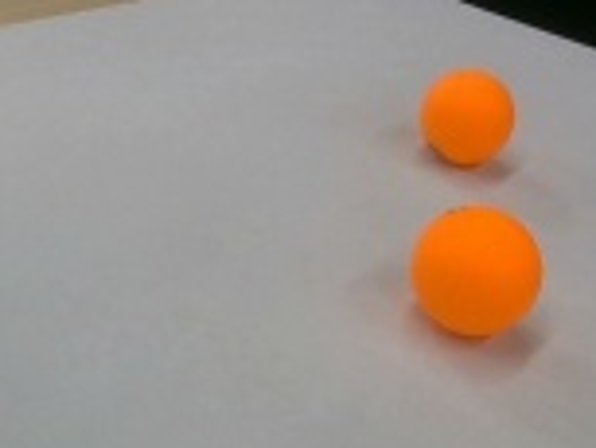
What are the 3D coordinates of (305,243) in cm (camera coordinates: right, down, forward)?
(0.2, 0.7, 30.4)

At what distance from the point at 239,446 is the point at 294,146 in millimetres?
175

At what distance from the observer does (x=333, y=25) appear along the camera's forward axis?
1.673 ft

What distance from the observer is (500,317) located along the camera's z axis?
0.253 m

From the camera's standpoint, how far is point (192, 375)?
238mm

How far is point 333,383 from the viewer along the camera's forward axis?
0.802ft

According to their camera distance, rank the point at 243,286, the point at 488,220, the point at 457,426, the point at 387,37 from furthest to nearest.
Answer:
the point at 387,37 → the point at 243,286 → the point at 488,220 → the point at 457,426

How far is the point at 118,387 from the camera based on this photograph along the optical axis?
0.755ft

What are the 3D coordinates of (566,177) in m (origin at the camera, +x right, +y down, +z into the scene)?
(0.117, -0.020, 0.376)

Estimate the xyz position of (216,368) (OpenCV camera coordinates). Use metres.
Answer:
(-0.024, 0.041, 0.243)

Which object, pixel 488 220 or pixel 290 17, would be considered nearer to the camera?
pixel 488 220

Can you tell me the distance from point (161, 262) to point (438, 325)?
93 mm

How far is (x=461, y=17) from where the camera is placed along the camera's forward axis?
552 millimetres

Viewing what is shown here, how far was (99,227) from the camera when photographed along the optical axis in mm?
294

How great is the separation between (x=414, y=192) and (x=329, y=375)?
0.121 meters

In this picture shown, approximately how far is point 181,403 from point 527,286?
0.107 meters

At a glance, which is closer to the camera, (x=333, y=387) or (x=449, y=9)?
(x=333, y=387)

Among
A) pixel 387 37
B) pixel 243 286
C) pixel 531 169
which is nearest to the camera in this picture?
pixel 243 286

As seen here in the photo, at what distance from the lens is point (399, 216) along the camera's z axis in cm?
32.9

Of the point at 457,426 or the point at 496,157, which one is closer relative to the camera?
the point at 457,426

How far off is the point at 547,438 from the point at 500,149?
15.4 cm

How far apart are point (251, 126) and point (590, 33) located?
0.670 m

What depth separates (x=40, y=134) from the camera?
346mm
